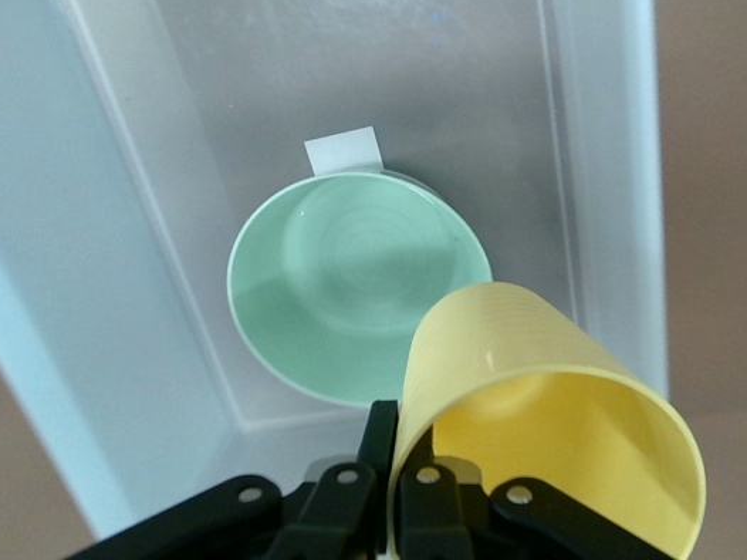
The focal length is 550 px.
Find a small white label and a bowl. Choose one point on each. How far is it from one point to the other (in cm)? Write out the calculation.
Small white label: at (341, 152), depth ~ 27.2 cm
Bowl: at (347, 290), depth ~ 30.1 cm
Offset in the image plane ~ 7.1 cm
Depth offset = 30.1 - 27.2 = 2.9 cm
Total distance = sqrt(offset in the image plane**2 + depth offset**2) = sqrt(7.1**2 + 2.9**2) = 7.7 cm
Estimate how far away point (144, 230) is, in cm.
28.3
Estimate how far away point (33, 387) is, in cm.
21.2
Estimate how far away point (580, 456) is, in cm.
17.3
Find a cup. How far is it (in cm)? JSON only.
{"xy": [546, 405], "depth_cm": 19.7}
